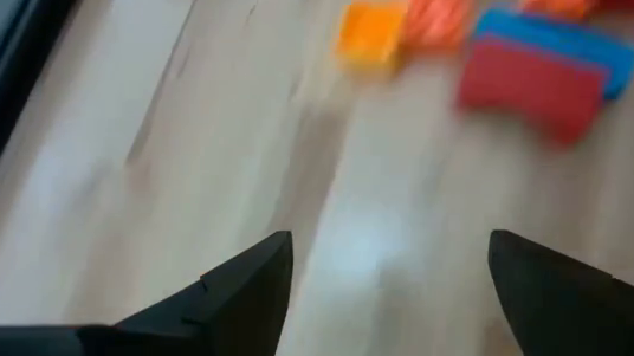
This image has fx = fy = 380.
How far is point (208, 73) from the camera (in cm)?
23.7
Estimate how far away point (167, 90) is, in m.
0.240
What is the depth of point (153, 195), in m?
0.225
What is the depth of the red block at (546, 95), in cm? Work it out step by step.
Physical size ~ 5.9 cm
Endpoints: (464, 69), (597, 111)
Size in pixels = sqrt((597 - 464)**2 + (111 - 69)**2) = 139 px
Distance from the camera = focal length * physical size / size in pixels = 380 * 5.9 / 139 = 16.1 cm
